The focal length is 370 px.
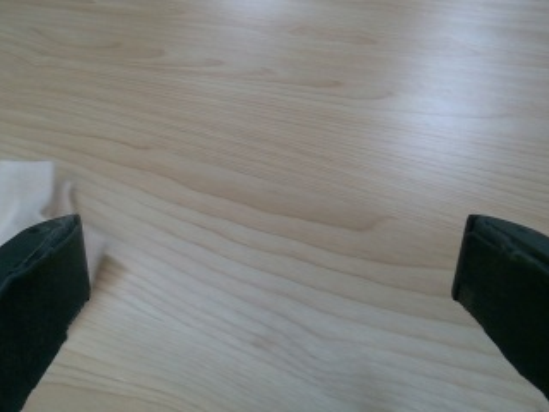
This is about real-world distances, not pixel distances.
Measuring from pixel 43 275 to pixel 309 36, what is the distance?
26.7cm

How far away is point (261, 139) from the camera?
21.3cm

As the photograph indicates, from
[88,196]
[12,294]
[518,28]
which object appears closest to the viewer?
[12,294]

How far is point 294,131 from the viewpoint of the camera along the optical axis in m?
0.217

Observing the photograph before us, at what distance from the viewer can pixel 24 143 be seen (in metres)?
0.215

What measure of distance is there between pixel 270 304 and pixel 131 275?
6.3cm

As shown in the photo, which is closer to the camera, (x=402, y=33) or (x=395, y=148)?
(x=395, y=148)

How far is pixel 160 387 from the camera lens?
13.2 centimetres

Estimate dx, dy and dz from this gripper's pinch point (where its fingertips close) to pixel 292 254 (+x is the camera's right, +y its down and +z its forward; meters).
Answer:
(0.009, 0.015, 0.054)

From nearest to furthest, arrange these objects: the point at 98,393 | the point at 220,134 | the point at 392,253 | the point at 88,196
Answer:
the point at 98,393, the point at 392,253, the point at 88,196, the point at 220,134

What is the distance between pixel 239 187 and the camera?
19.1 cm

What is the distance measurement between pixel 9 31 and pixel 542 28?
1.392 ft

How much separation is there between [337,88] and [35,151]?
0.624 feet

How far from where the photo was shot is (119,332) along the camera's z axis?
14.4 cm

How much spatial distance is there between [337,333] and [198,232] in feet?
0.248

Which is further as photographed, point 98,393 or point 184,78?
point 184,78

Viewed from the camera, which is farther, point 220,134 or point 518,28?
point 518,28

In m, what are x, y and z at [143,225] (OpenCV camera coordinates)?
(-0.064, 0.010, 0.176)

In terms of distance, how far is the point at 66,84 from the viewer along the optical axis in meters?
0.252

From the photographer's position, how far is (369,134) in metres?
0.215

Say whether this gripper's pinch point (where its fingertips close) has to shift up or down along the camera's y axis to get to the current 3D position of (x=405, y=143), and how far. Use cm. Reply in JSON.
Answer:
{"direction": "up", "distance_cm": 4.1}

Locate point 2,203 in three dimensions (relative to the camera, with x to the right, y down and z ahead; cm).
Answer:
(-14.5, -0.1, 18.5)

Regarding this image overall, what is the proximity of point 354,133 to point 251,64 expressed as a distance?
97 millimetres

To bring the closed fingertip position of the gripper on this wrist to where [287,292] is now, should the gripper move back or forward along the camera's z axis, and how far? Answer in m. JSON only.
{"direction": "forward", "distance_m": 0.043}

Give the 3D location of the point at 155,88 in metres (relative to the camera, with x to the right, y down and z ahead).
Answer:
(-0.081, -0.080, 0.246)

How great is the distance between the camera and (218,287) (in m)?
0.157

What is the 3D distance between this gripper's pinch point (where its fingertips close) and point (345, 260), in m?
0.064
